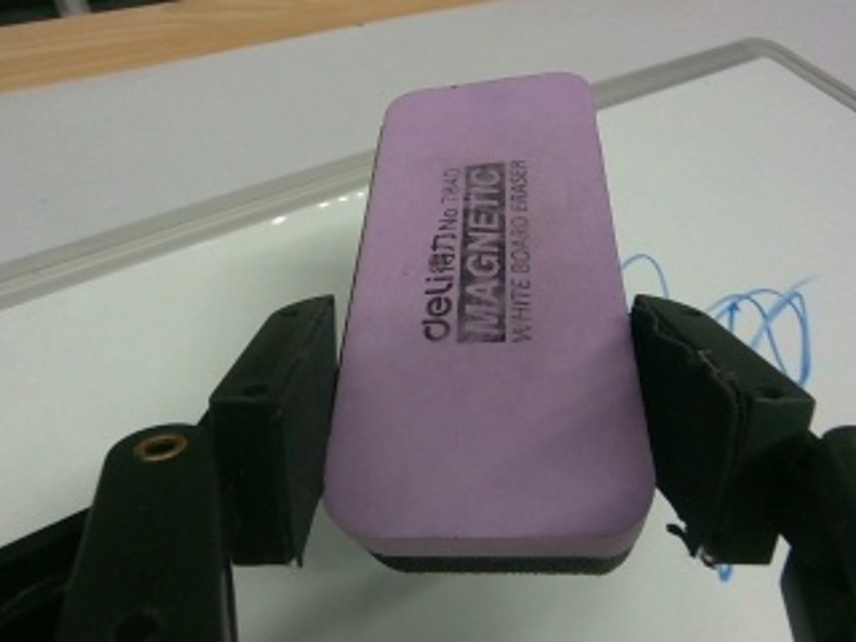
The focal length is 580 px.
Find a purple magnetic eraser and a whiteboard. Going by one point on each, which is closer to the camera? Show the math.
Purple magnetic eraser: at (488, 464), depth ≈ 8.5 cm
Whiteboard: at (803, 223), depth ≈ 25.1 cm
Compare the depths: 8.5 < 25.1
Closer to the camera: purple magnetic eraser
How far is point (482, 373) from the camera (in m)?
0.092
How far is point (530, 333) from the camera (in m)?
0.095
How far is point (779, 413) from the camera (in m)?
0.069
